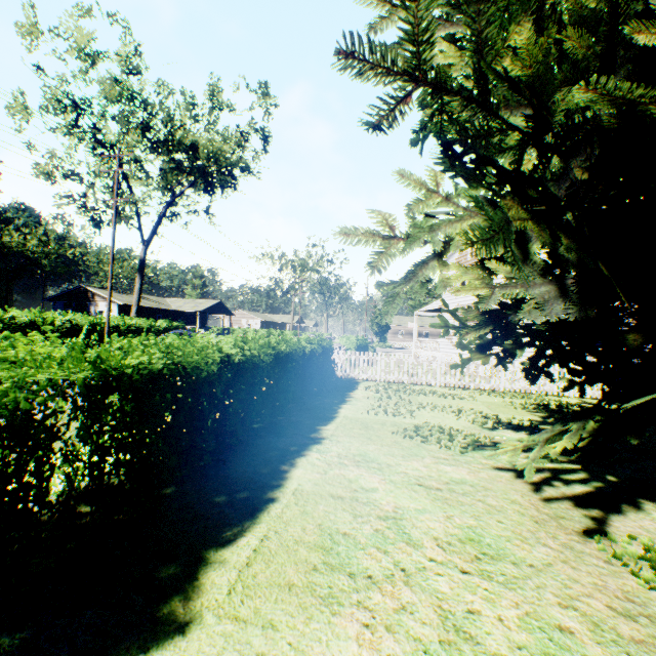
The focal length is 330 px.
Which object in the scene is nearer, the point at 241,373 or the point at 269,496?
the point at 269,496

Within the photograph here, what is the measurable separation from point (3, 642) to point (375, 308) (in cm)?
5512

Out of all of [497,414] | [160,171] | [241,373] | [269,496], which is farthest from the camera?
[160,171]

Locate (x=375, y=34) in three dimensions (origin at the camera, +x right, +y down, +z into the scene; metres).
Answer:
(0.65, -3.98, 4.45)

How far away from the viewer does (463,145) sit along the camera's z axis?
2.44 m

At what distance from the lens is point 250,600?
2432 millimetres

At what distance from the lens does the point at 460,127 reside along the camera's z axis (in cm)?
235

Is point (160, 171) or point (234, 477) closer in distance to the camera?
point (234, 477)

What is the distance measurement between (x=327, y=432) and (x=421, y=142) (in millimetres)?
6150

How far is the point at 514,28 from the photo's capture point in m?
2.05

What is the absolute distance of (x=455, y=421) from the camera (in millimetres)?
8109

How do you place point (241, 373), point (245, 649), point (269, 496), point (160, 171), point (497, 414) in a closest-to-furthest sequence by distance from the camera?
point (245, 649) < point (269, 496) < point (241, 373) < point (497, 414) < point (160, 171)

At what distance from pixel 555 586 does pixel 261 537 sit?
257cm

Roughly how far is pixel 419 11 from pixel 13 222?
95.7 meters

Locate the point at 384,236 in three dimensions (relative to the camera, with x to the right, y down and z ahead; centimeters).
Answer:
(76, -122, 436)

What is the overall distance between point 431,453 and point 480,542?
250cm

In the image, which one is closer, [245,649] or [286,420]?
[245,649]

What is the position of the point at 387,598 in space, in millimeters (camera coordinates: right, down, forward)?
(461, 2075, 2520)

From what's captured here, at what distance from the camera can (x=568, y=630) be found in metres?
2.31

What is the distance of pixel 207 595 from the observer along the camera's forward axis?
246 cm

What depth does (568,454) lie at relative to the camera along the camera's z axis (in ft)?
20.0

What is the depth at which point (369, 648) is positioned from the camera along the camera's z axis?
6.91ft

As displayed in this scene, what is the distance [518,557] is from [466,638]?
1.22 m
